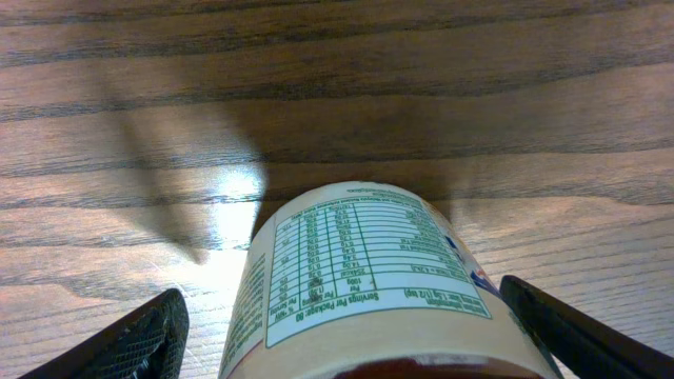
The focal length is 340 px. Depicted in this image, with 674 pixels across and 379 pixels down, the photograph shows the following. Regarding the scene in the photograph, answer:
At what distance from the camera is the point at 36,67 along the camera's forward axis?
0.080 metres

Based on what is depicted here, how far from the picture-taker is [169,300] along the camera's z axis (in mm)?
83

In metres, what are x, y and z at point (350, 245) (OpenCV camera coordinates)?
(0.003, 0.012, 0.073)

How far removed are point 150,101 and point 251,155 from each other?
0.093 feet

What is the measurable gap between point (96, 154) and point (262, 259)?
5.4cm

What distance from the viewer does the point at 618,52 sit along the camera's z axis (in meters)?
0.090

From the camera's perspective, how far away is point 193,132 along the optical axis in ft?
0.296

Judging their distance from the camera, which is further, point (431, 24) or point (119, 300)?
point (119, 300)

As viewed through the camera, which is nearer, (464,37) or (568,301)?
(464,37)

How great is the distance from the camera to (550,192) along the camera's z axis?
0.356ft

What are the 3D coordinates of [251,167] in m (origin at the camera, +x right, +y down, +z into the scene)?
(-0.023, -0.006, 0.097)

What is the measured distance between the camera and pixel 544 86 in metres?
0.093

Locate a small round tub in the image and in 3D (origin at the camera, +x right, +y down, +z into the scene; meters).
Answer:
[358, 262], at (0.005, 0.015, 0.068)

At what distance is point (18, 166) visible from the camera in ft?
0.296

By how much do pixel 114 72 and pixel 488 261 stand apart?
0.126 metres

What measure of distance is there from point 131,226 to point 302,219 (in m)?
0.055

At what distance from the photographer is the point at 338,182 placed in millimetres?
101

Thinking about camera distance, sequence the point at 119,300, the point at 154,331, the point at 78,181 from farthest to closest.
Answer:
the point at 119,300 → the point at 78,181 → the point at 154,331
